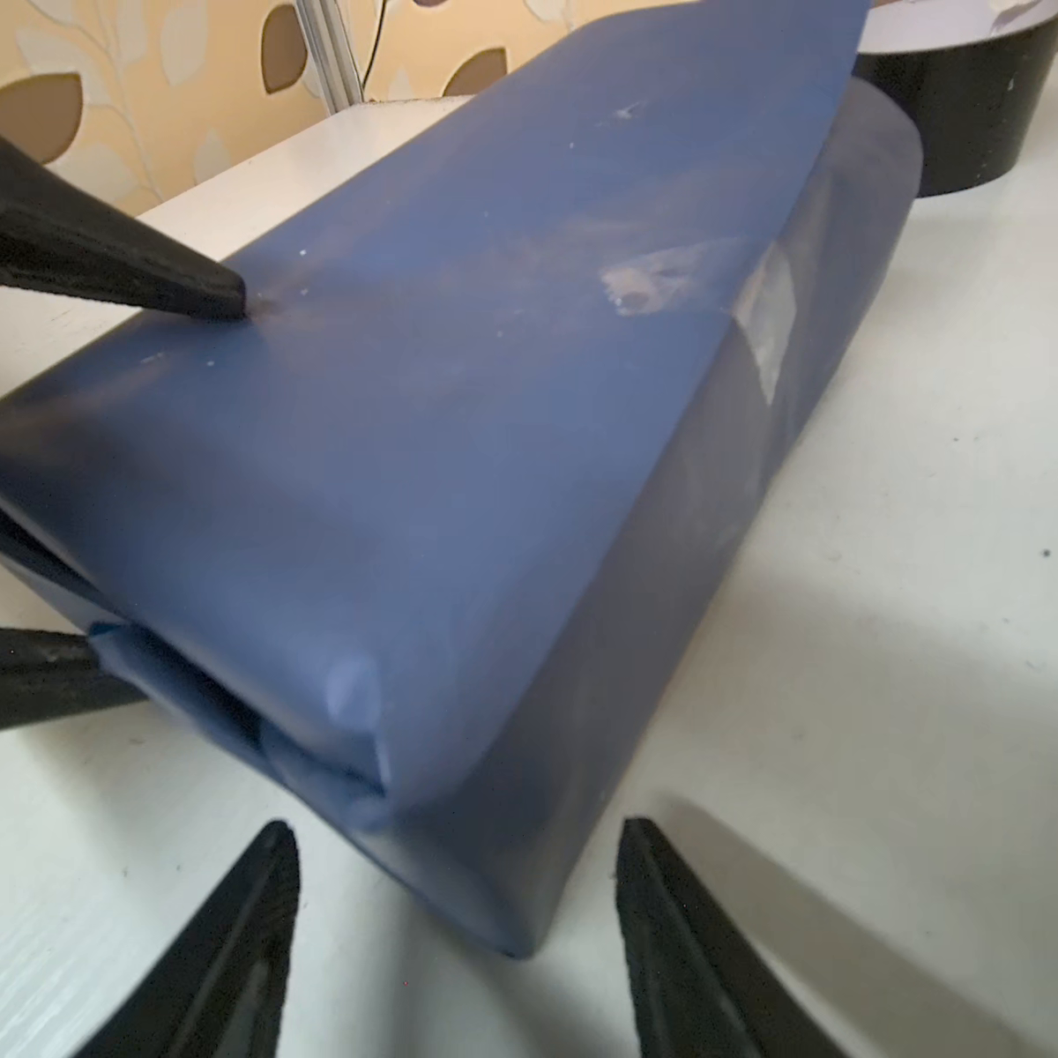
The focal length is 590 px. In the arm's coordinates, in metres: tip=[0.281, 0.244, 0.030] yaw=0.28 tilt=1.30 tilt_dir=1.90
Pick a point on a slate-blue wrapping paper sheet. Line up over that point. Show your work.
Slate-blue wrapping paper sheet: at (381, 516)
Where the gripper would land: (449, 852)
Error right in the picture ~ 0.000 m
Error up in the picture ~ 0.025 m
Picture right, in the arm's axes = (cos(yaw), sin(yaw)) = (cos(0.28), sin(0.28)) = (0.961, 0.276)
Picture up, in the arm's axes = (-sin(yaw), cos(yaw)) = (-0.276, 0.961)
Move = error right * picture right + error up * picture up = 0.000 * (0.961, 0.276) + 0.025 * (-0.276, 0.961) = (-0.007, 0.024) m
Target = tip + move = (0.281, 0.244) + (-0.007, 0.024) = (0.274, 0.268) m
Distance to move = sqrt((-0.007)**2 + 0.024**2) = 0.025 m
Lined up already (within 0.02 m)? 0.025 >= 0.02, so no
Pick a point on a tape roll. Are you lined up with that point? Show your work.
Tape roll: at (957, 56)
Where the gripper would land: (449, 852)
Error right in the picture ~ 0.196 m
Error up in the picture ~ 0.225 m
Picture right, in the arm's axes = (cos(yaw), sin(yaw)) = (cos(0.28), sin(0.28)) = (0.961, 0.276)
Picture up, in the arm's axes = (-sin(yaw), cos(yaw)) = (-0.276, 0.961)
Move = error right * picture right + error up * picture up = 0.196 * (0.961, 0.276) + 0.225 * (-0.276, 0.961) = (0.126, 0.270) m
Target = tip + move = (0.281, 0.244) + (0.126, 0.270) = (0.407, 0.514) m
Distance to move = sqrt(0.126**2 + 0.270**2) = 0.298 m
Lined up (within 0.02 m)? 0.298 >= 0.02, so no
